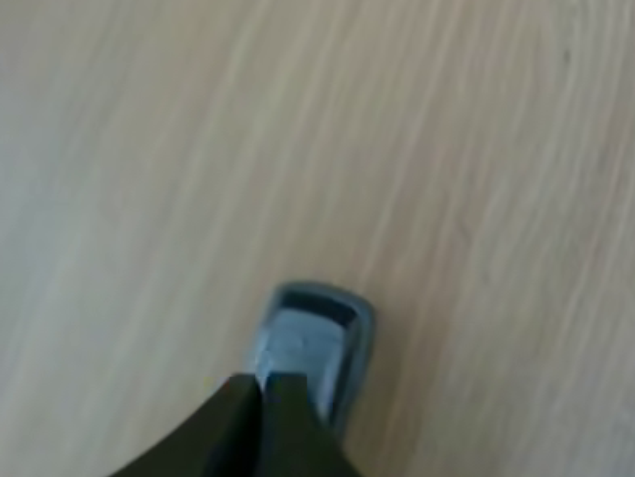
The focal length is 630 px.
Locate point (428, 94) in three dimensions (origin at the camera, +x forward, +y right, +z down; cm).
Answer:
(16.7, 3.0, -3.9)

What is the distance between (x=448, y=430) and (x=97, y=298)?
9.5cm

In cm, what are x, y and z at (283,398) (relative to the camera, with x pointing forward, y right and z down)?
(10.8, -0.6, 2.7)

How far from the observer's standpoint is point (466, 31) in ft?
0.56

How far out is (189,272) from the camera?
0.16 m

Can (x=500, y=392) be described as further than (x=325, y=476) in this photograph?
Yes

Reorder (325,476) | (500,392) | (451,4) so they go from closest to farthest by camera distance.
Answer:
(325,476)
(500,392)
(451,4)

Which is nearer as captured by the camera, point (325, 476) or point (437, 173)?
point (325, 476)

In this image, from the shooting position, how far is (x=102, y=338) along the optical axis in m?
0.16

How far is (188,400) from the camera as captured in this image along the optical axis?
0.16 metres

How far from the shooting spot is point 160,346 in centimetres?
16.1

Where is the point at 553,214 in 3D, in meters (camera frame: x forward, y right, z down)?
(0.158, 0.060, -0.006)

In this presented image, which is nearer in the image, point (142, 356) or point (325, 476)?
point (325, 476)

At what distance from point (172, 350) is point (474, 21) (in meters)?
0.12

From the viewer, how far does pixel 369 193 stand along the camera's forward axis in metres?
0.16

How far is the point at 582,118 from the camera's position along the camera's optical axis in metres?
0.16

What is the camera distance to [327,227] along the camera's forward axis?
0.16 metres

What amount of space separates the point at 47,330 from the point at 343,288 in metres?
0.08

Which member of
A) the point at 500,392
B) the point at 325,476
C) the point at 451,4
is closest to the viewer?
the point at 325,476

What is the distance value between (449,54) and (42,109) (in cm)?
11.5

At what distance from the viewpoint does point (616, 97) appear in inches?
6.38

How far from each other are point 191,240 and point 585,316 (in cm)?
10.2

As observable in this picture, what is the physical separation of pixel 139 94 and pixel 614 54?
130 mm
